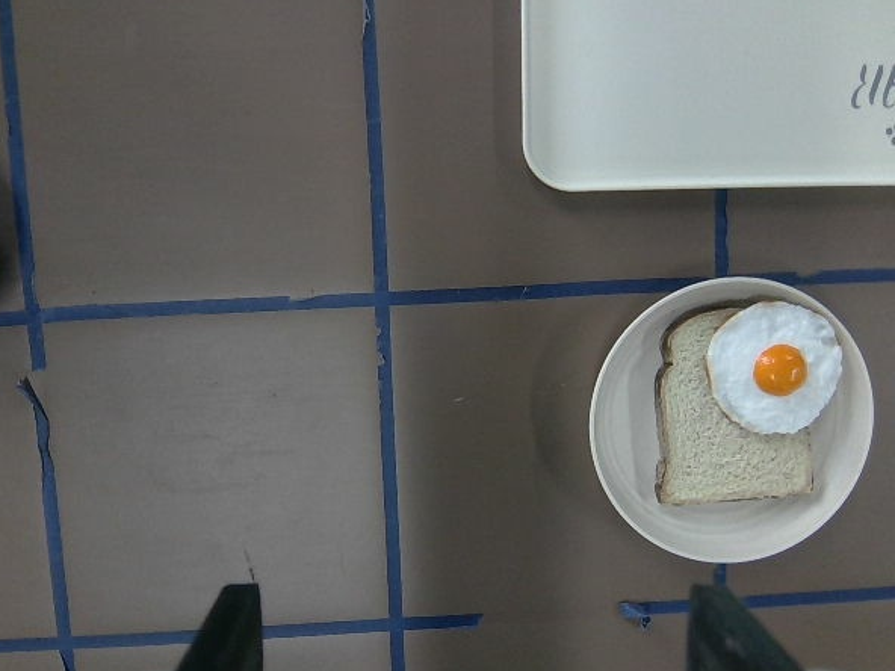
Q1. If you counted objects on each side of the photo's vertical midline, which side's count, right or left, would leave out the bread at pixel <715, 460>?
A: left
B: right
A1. A

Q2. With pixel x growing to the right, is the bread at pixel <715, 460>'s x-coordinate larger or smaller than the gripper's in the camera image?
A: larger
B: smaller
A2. A

